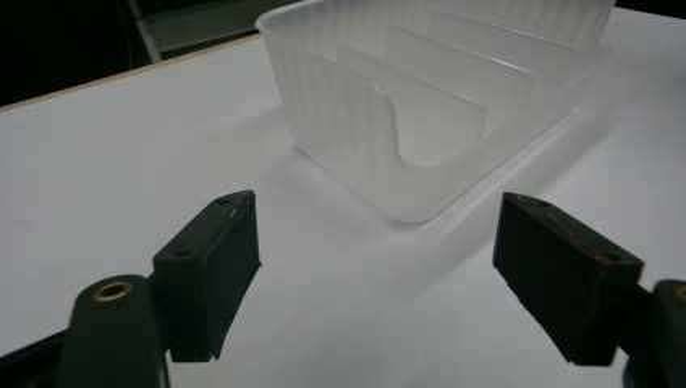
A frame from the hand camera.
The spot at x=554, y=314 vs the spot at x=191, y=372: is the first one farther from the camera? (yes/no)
no

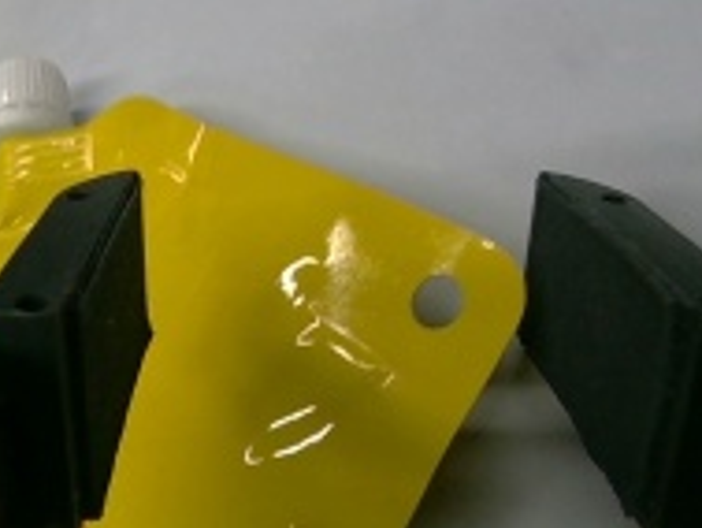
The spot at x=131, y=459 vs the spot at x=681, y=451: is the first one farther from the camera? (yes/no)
yes

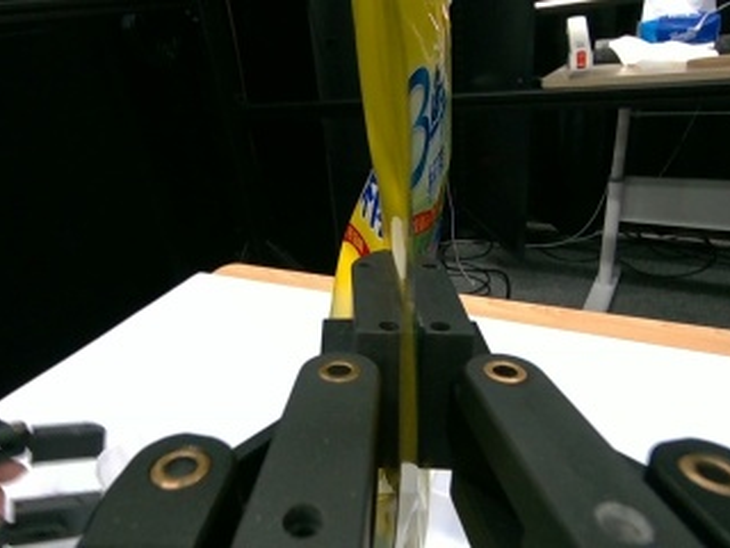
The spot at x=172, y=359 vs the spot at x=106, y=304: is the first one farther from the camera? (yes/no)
no

